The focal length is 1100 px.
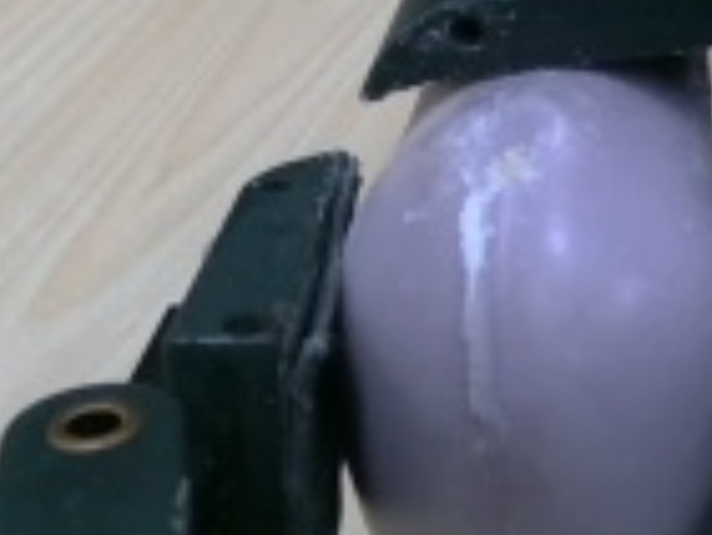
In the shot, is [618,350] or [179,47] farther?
[179,47]

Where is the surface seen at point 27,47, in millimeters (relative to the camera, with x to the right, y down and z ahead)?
(-97, -66, 331)

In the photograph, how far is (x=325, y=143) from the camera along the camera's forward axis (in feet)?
1.022

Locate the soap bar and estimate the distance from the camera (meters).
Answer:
(542, 391), 0.068 meters

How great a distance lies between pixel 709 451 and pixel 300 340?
0.094 feet

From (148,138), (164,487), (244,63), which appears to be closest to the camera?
(164,487)

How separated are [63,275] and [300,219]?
196 mm

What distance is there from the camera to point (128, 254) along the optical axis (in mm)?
279

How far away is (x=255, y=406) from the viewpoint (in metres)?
0.072

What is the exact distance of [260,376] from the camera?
7.2 centimetres

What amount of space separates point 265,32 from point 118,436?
0.287 metres

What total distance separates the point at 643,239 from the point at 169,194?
0.772 ft

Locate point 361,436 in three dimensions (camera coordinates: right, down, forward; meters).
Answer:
(0.001, 0.011, 0.077)

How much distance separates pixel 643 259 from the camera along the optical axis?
69 mm

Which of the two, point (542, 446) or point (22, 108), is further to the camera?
point (22, 108)

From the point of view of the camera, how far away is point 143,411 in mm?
72

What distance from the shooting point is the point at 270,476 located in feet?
0.240

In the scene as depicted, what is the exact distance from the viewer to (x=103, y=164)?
0.300m
